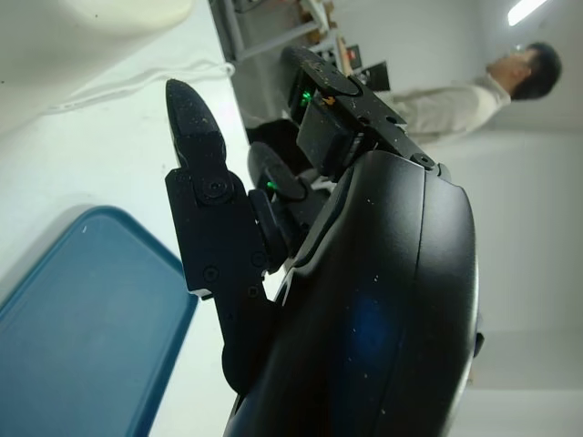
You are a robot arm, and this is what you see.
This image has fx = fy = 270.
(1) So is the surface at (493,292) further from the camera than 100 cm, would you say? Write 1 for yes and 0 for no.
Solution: 1
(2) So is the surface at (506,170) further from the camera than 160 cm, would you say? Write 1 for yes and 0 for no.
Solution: 1
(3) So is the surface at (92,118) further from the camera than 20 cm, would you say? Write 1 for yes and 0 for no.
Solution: 1
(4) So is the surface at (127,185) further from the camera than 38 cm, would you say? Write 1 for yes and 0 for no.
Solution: 0
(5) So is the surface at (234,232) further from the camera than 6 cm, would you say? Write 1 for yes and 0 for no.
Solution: 1
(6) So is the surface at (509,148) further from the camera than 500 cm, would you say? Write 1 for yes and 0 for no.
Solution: 0
